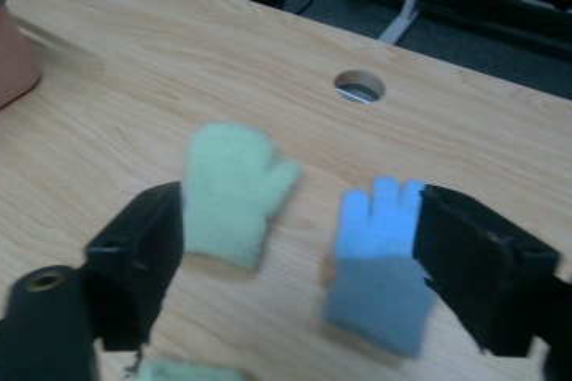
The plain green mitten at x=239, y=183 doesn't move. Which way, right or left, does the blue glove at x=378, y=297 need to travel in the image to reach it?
left
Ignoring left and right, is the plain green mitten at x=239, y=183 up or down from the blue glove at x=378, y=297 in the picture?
up
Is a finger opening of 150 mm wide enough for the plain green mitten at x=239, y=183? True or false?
true
